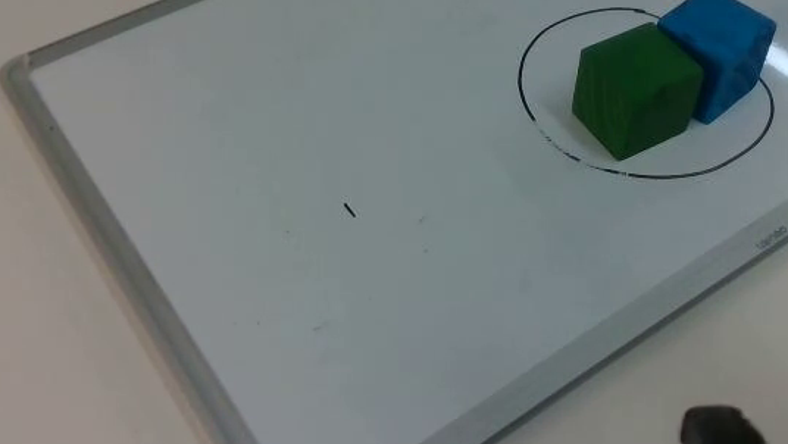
Q: Is the green cube at [640, 83]'s width bigger than 5 cm? Write 1 for yes and 0 for no.
A: 1
Q: What's the z-distance of the circle from the camera? In centimetres, please. Just the number.
A: 52.5
Q: distance camera the blue cube at [728, 37]
In centimetres, please. Just the number.
A: 50.8
